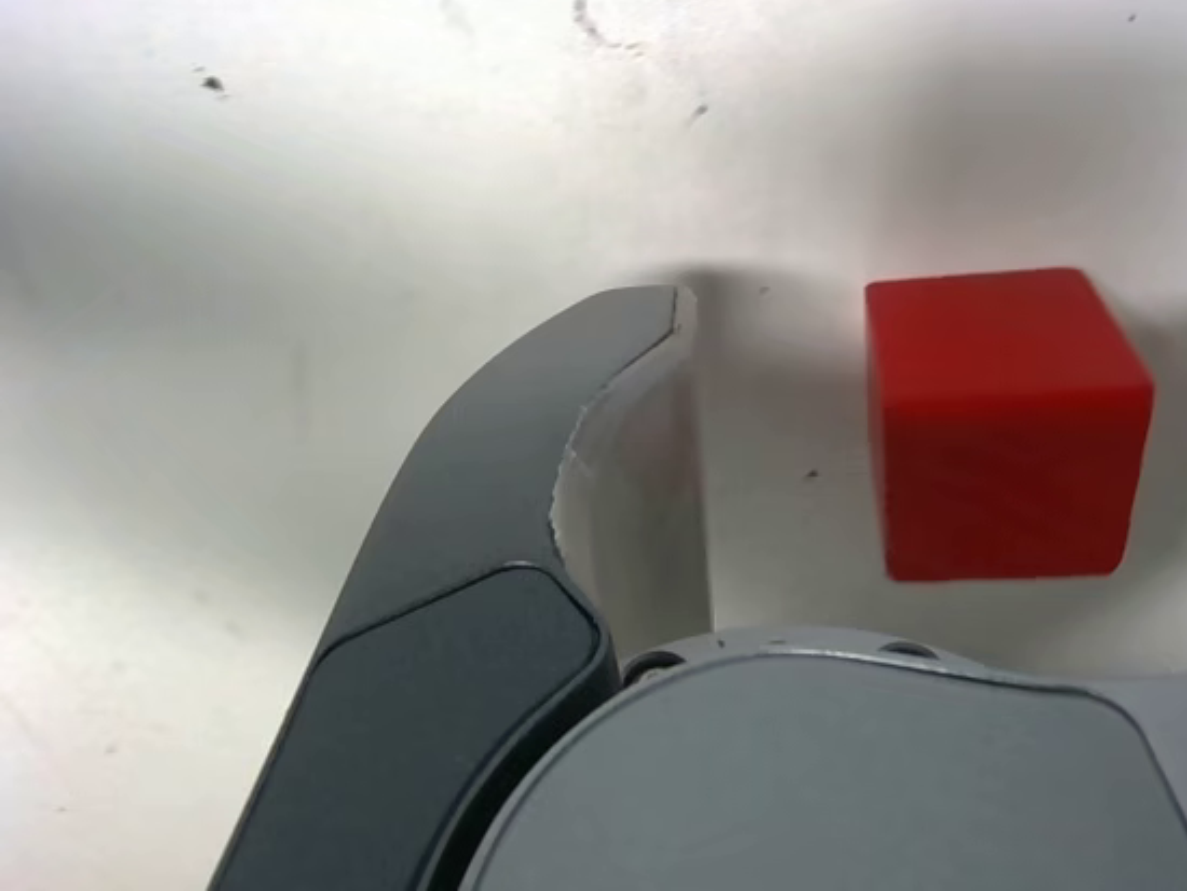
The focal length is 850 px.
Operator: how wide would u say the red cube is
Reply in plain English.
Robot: I'd estimate 40 mm.
